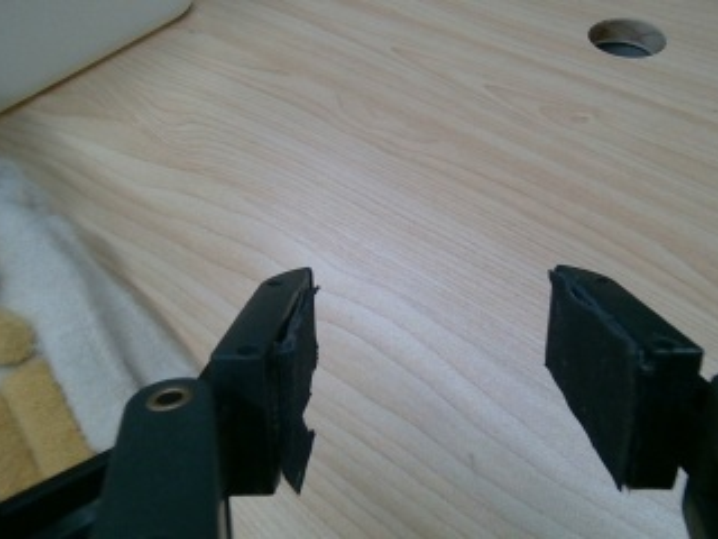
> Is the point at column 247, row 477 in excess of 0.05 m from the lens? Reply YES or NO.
YES.
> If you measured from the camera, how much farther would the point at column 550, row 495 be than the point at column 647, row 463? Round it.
~0.09 m.
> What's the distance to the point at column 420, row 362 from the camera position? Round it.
~0.20 m.
